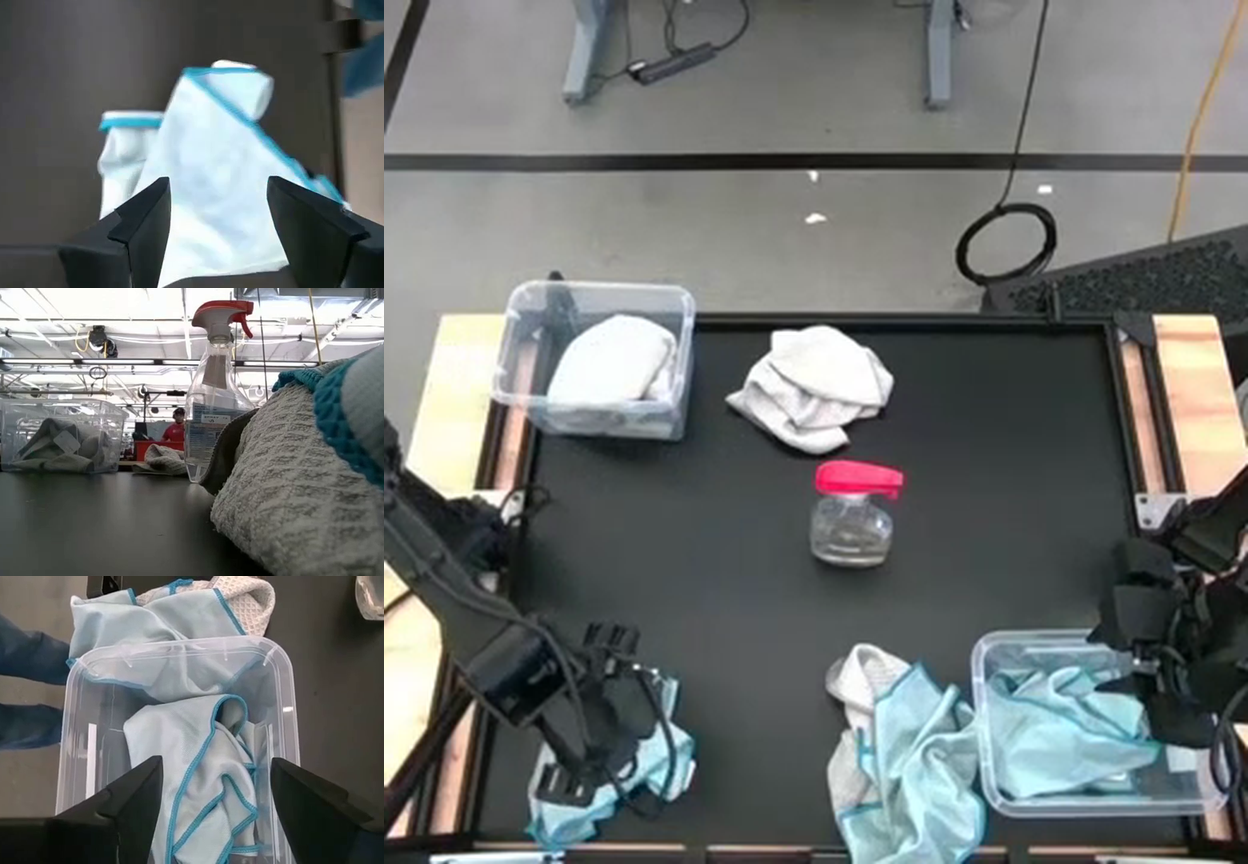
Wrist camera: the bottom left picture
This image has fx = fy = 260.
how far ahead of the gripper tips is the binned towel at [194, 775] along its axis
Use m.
0.119 meters

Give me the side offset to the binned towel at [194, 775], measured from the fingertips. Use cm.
1.1 centimeters left

